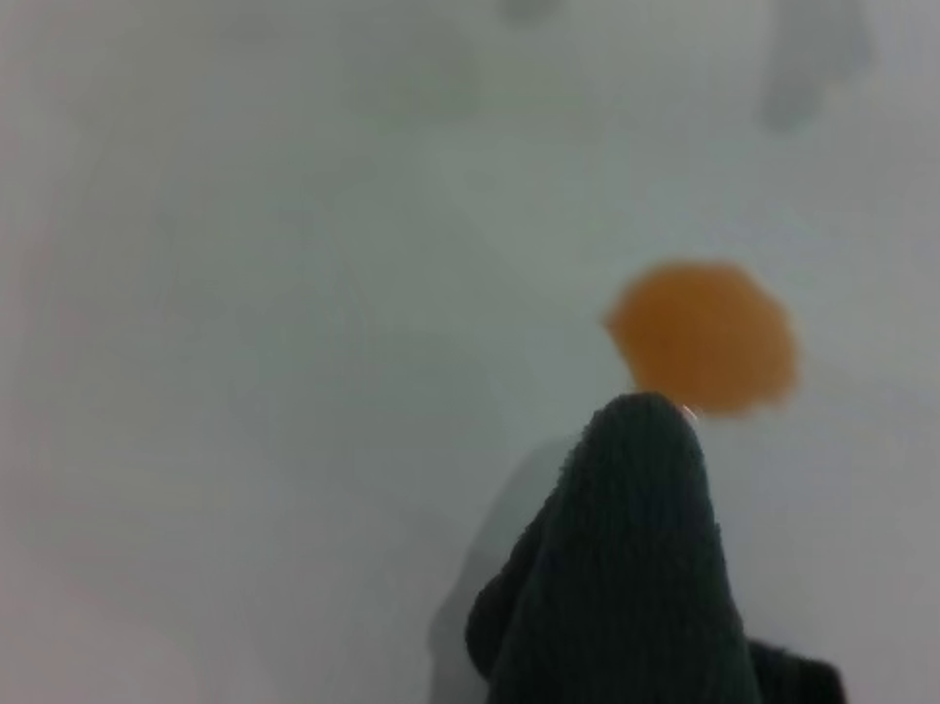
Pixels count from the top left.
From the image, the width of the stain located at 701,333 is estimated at 40 mm.
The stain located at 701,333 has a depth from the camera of 261 mm.
